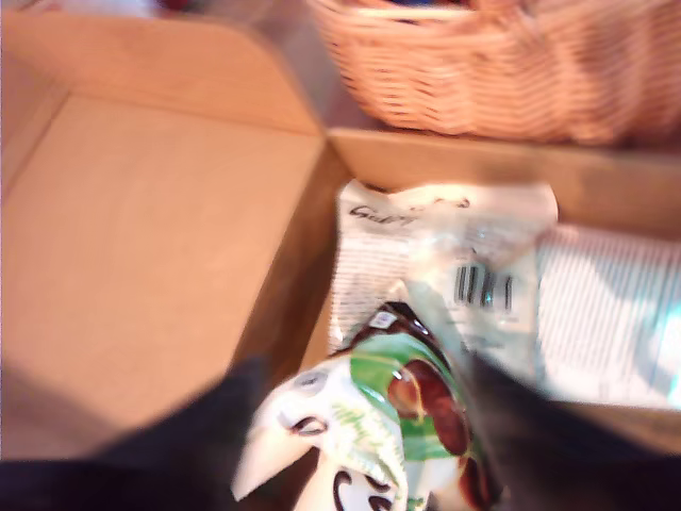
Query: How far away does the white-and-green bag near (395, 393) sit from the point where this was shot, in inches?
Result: 7.4 in
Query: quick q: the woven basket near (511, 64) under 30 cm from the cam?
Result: yep
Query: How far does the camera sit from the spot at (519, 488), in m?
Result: 0.097 m
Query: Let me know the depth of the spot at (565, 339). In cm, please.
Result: 23.6 cm
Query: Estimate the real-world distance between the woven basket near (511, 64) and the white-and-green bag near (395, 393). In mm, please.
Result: 142 mm
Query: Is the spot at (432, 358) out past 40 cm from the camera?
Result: nope
